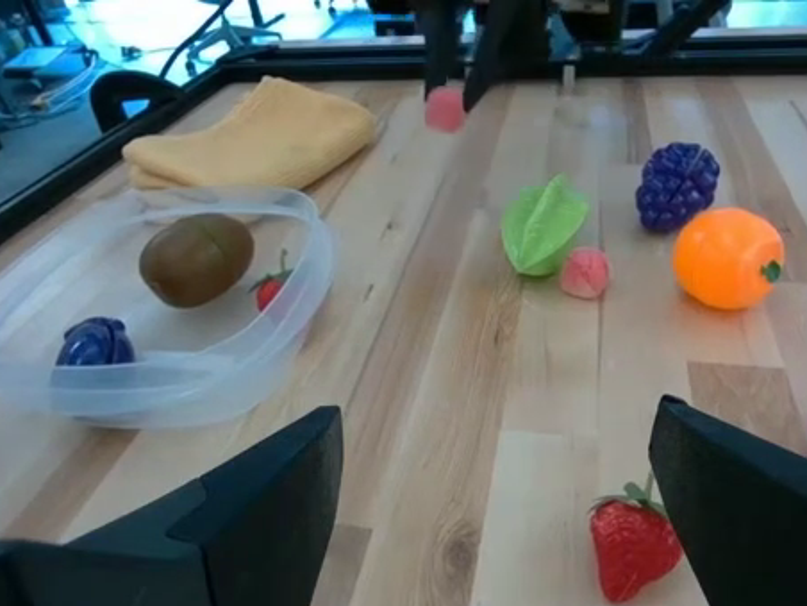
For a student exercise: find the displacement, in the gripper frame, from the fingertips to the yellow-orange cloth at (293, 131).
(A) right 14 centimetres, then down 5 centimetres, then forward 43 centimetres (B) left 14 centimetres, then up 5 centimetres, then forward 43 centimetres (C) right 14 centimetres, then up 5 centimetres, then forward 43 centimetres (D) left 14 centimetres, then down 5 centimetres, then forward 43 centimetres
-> B
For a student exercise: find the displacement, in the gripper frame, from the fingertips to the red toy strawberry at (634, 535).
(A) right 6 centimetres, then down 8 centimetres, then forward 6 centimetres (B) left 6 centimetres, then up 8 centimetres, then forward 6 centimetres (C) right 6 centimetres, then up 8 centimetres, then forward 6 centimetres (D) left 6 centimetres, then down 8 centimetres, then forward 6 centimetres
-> A
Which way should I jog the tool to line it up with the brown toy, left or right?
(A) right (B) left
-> B
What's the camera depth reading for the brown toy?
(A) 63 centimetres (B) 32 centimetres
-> B
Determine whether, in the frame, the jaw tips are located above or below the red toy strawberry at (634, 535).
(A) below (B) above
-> B
